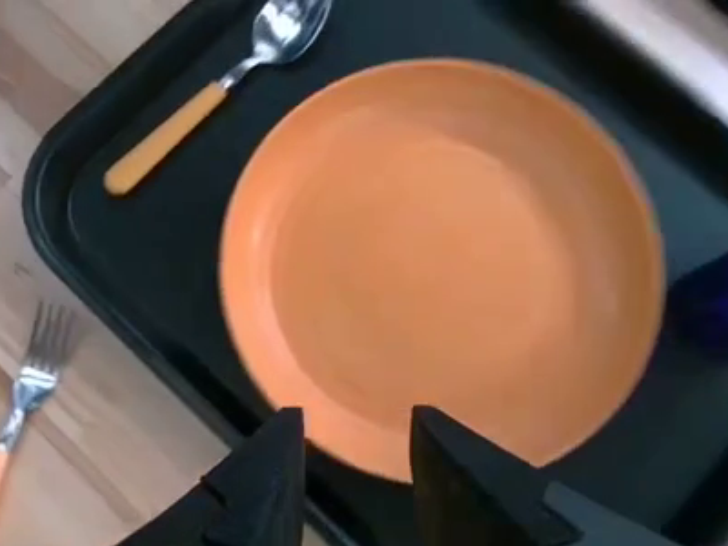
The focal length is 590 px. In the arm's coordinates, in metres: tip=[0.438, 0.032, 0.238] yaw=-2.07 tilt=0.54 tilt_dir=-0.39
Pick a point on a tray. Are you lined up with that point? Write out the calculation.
Tray: at (679, 465)
Going straight down, the gripper lands at: (356, 433)
Gap right in the picture ≈ 0.191 m
Gap up in the picture ≈ -0.019 m
Picture right, in the arm's axes = (cos(yaw), sin(yaw)) = (cos(-2.07), sin(-2.07)) = (-0.479, -0.878)
Picture up, in the arm's axes = (-sin(yaw), cos(yaw)) = (0.878, -0.479)
Move = gap right × picture right + gap up × picture up = 0.191 × (-0.479, -0.878) + (-0.019) × (0.878, -0.479) = (-0.108, -0.159) m
Goal = tip + move = (0.438, 0.032) + (-0.108, -0.159) = (0.330, -0.127) m
Length of the move = √((-0.108)² + (-0.159)²) = 0.192 m
Lined up (within 0.02 m)? 0.192 ≥ 0.02, so no
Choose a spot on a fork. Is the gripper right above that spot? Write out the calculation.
Fork: at (51, 333)
Going straight down, the gripper lands at: (356, 433)
Gap right in the picture ≈ -0.188 m
Gap up in the picture ≈ 0.061 m
Picture right, in the arm's axes = (cos(yaw), sin(yaw)) = (cos(-2.07), sin(-2.07)) = (-0.479, -0.878)
Picture up, in the arm's axes = (-sin(yaw), cos(yaw)) = (0.878, -0.479)
Move = gap right × picture right + gap up × picture up = -0.188 × (-0.479, -0.878) + 0.061 × (0.878, -0.479) = (0.144, 0.136) m
Goal = tip + move = (0.438, 0.032) + (0.144, 0.136) = (0.582, 0.168) m
Length of the move = √(0.144² + 0.136²) = 0.198 m
Lined up (within 0.02 m)? 0.198 ≥ 0.02, so no
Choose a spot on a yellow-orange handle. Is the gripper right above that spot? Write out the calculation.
Yellow-orange handle: at (141, 161)
Going straight down, the gripper lands at: (356, 433)
Gap right in the picture ≈ -0.135 m
Gap up in the picture ≈ 0.172 m
Picture right, in the arm's axes = (cos(yaw), sin(yaw)) = (cos(-2.07), sin(-2.07)) = (-0.479, -0.878)
Picture up, in the arm's axes = (-sin(yaw), cos(yaw)) = (0.878, -0.479)
Move = gap right × picture right + gap up × picture up = -0.135 × (-0.479, -0.878) + 0.172 × (0.878, -0.479) = (0.216, 0.036) m
Goal = tip + move = (0.438, 0.032) + (0.216, 0.036) = (0.654, 0.068) m
Length of the move = √(0.216² + 0.036²) = 0.219 m
Lined up (within 0.02 m)? 0.219 ≥ 0.02, so no
